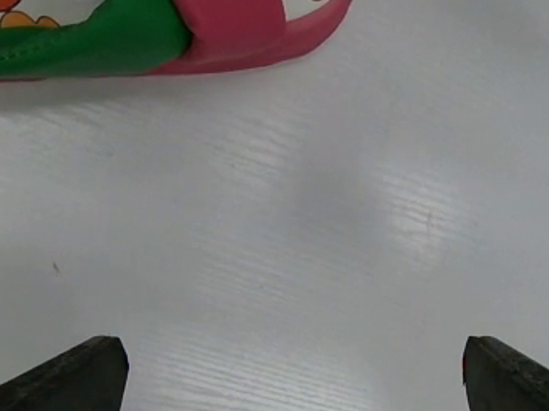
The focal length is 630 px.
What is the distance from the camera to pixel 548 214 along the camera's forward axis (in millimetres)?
364

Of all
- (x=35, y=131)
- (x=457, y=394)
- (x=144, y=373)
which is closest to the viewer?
(x=35, y=131)

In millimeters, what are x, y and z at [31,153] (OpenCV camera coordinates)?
(-100, -21, 268)

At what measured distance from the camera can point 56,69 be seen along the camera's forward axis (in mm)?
211

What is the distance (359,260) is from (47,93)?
6.51 inches

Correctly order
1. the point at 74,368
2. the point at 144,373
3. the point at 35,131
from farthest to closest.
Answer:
the point at 144,373 > the point at 35,131 > the point at 74,368

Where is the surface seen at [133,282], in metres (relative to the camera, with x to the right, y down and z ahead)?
(-0.063, 0.035, 0.285)

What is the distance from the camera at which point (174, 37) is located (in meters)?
0.213

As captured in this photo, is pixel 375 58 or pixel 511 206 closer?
pixel 375 58

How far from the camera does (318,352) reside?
1.046 feet

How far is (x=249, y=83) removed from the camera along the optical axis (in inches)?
11.70

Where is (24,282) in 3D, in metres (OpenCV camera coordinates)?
(-0.106, 0.033, 0.270)

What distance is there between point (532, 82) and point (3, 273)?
29.0cm

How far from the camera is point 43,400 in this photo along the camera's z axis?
10.7 centimetres

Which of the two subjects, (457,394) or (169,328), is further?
(457,394)

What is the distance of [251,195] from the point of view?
301 millimetres

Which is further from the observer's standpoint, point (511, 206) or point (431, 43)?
point (511, 206)

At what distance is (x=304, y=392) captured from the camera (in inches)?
12.50

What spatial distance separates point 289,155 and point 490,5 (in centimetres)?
14.0

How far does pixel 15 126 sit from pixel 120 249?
6.5 cm

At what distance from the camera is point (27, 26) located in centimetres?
22.9

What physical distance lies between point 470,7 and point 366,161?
100 millimetres

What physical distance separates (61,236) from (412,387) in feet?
0.665
